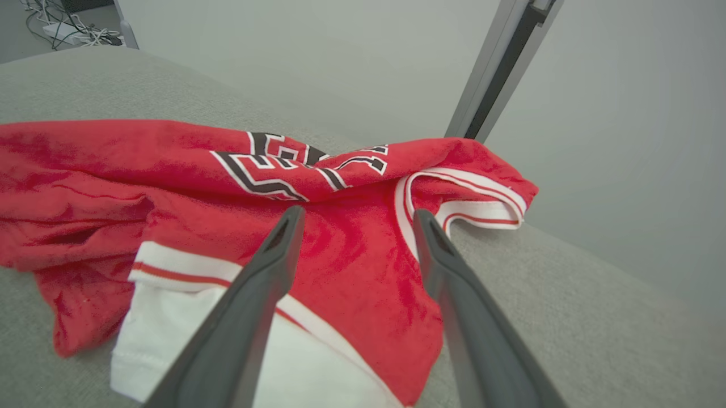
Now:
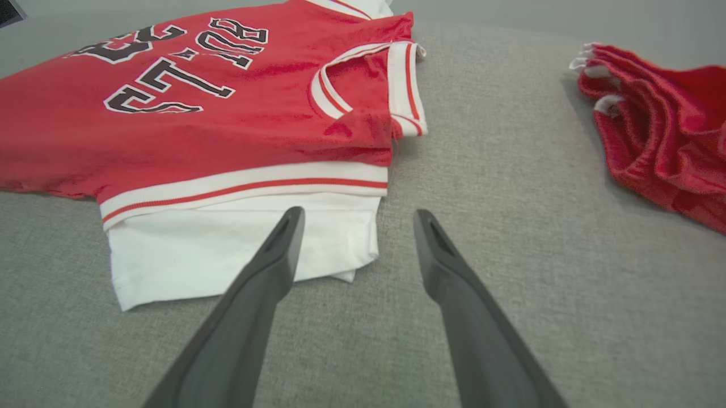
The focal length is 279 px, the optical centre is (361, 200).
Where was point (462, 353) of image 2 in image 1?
on the gripper
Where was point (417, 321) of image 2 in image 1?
out of view
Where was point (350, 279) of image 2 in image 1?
out of view
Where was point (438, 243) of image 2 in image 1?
on the gripper
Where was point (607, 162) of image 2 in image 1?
out of view
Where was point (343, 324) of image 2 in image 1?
out of view
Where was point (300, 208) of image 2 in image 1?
moved
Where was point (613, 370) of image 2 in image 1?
out of view
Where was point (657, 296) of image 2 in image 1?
out of view
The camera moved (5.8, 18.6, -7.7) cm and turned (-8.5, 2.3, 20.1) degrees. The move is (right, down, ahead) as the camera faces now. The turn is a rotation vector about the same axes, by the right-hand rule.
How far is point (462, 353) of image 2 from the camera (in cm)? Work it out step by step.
Match in image 1: it moves with the camera, so can't triangulate
Depth by eye: about 6.7 cm
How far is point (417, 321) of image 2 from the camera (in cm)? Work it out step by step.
Match in image 1: out of view, so can't triangulate
Depth by eye: about 12.4 cm
